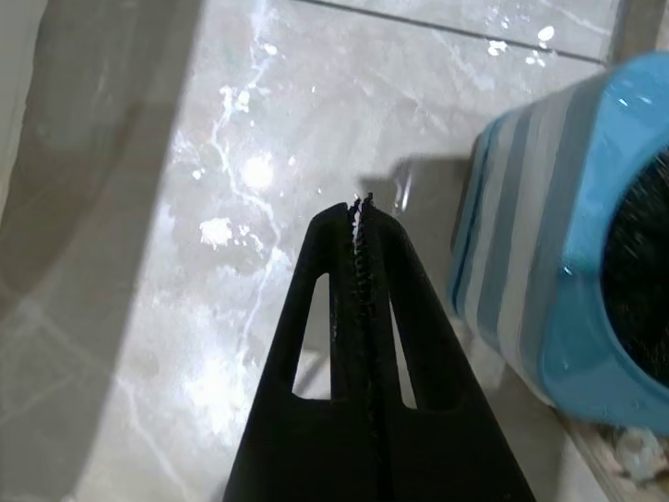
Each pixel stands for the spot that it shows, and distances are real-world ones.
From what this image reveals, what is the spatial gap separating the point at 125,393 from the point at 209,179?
0.433ft

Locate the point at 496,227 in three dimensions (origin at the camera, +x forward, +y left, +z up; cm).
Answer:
(20.9, -5.5, 0.8)

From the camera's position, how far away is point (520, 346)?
6.73 inches

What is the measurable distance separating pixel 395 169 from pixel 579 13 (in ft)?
0.384

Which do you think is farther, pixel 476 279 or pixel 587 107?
pixel 476 279

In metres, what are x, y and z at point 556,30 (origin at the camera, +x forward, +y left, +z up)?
(0.301, -0.109, 0.110)

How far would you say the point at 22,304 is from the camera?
321mm

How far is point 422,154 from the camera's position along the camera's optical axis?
312 millimetres

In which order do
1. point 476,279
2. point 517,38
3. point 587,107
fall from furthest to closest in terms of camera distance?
point 517,38 > point 476,279 > point 587,107

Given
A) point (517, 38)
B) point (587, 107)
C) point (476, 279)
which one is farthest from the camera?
point (517, 38)

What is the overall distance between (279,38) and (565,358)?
22.0 cm

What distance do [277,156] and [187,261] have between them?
0.246 ft

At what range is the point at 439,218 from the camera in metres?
0.315

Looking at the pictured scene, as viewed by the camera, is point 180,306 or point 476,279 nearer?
point 476,279

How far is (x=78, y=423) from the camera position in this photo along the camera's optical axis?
0.332 meters

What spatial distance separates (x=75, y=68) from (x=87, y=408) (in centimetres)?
19.0

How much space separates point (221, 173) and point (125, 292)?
8.5cm

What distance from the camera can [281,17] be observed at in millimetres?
300

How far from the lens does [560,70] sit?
30.2cm

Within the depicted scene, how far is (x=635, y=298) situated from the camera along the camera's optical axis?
0.160 meters

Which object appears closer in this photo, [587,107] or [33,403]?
[587,107]

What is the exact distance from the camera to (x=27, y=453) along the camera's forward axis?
1.097 ft

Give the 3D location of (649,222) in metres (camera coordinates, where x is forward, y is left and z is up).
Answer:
(0.159, -0.081, 0.007)
